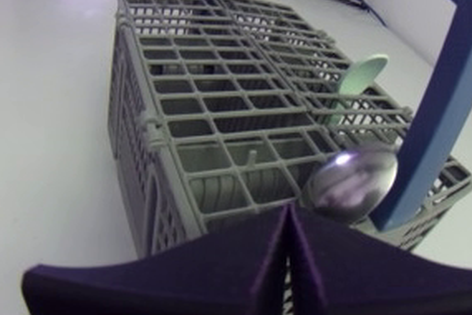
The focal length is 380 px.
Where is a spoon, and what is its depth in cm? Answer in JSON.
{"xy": [348, 181], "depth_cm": 10.9}
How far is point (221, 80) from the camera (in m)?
0.17
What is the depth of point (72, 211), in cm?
21.6
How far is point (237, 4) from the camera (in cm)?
25.9
